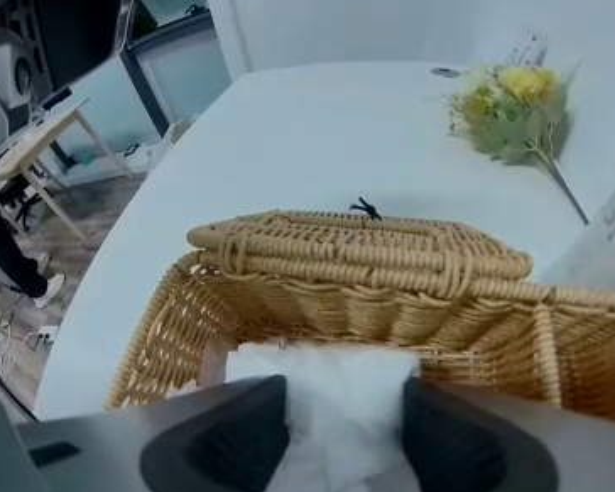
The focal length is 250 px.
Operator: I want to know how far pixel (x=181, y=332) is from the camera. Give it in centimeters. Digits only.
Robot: 12.9
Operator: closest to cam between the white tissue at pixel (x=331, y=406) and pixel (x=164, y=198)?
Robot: white tissue at pixel (x=331, y=406)
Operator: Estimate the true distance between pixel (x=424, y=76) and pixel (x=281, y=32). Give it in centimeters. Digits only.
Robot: 92.0
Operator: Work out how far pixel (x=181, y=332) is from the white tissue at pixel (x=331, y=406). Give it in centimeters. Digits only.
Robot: 8.7
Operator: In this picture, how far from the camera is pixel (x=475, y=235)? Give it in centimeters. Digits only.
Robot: 13.2
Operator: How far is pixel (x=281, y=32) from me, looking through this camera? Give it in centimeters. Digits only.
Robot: 98.4
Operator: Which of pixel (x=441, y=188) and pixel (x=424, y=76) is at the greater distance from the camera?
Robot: pixel (x=424, y=76)
